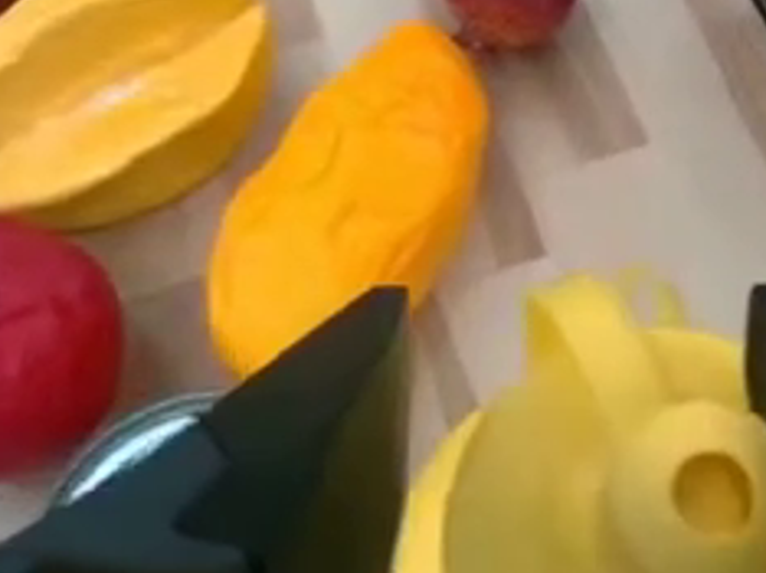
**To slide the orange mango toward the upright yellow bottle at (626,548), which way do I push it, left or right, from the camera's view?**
Right

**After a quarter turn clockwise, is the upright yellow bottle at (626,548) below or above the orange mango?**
Below

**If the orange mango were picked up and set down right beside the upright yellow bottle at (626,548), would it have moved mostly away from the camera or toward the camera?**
Toward the camera

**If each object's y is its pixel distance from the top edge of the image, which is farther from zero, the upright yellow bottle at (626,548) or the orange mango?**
The upright yellow bottle

